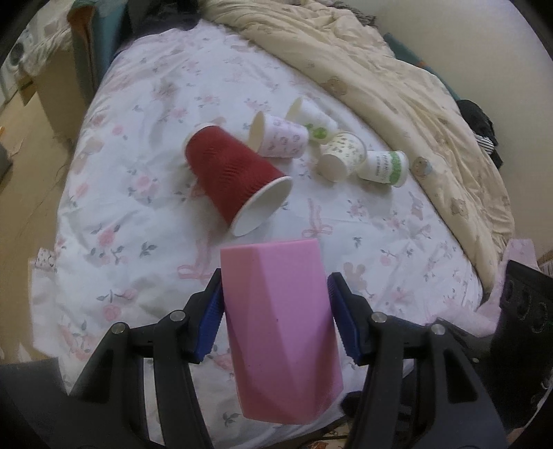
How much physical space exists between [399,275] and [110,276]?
1.328ft

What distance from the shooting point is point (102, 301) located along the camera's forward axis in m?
0.147

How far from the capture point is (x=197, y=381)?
0.160 meters

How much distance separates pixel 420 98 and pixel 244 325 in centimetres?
88.8

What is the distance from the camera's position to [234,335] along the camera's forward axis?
8.6 centimetres

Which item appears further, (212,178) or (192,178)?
(192,178)

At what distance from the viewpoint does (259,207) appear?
0.820 ft

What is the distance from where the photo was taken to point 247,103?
353 mm

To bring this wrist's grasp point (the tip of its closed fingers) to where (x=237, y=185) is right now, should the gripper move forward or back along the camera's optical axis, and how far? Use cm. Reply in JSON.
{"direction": "forward", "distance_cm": 6.3}

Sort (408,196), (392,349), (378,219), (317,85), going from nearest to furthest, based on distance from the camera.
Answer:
(392,349) < (378,219) < (408,196) < (317,85)

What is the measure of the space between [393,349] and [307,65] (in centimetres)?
59.1

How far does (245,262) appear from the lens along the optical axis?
8.6 cm

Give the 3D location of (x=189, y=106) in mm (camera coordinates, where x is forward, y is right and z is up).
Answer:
(299, -149, 195)

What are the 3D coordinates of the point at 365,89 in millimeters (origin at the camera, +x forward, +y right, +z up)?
(420, 216, 325)

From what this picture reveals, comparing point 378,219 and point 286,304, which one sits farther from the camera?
point 378,219

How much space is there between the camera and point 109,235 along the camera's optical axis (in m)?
0.182

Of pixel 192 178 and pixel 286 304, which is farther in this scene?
pixel 192 178

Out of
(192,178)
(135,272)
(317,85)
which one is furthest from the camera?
(317,85)

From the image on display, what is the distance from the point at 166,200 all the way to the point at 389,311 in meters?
0.353

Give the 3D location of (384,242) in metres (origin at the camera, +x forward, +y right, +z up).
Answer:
(0.329, 0.182, -0.036)

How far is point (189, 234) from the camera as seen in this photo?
0.225 m

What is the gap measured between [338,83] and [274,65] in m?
0.173

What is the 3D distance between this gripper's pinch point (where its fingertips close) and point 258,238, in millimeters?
131

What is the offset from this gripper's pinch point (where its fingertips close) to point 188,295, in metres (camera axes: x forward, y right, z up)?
(0.066, -0.091, -0.041)

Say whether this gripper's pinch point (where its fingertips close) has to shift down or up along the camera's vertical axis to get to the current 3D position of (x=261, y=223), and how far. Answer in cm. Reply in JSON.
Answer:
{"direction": "up", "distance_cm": 3.2}

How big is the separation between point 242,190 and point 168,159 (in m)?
0.142

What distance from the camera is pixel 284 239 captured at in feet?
0.891
